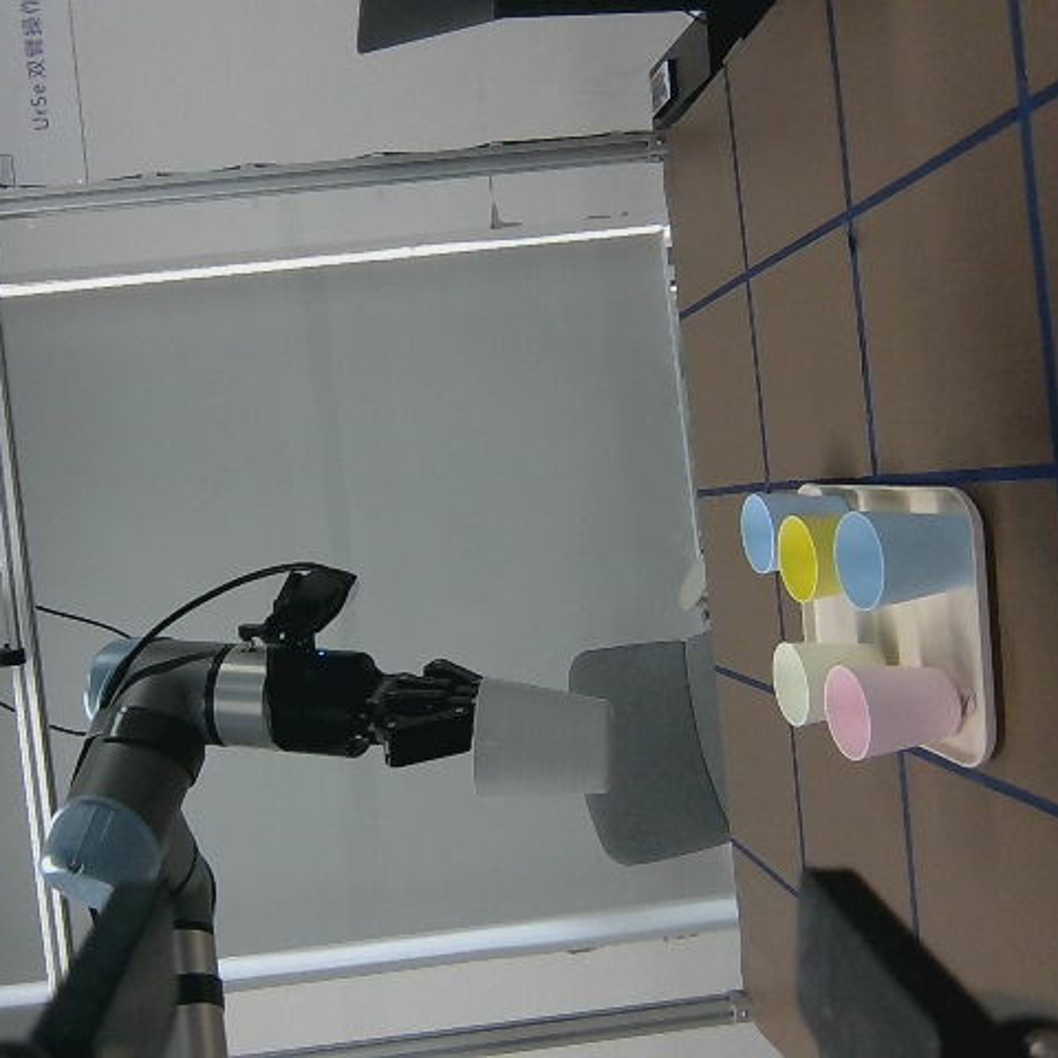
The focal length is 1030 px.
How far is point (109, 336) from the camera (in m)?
2.533
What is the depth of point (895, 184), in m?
0.837
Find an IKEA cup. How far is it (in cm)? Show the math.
Position in the image: (880, 710)
Endpoints: (894, 666), (894, 750)
Size in the image = 750 - 666 = 84 px
Real size ≈ 6.6 cm
Depth = focal length · real size / size in the image = 1030 · 6.6 / 84 = 80.9 cm
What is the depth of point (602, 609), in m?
2.565
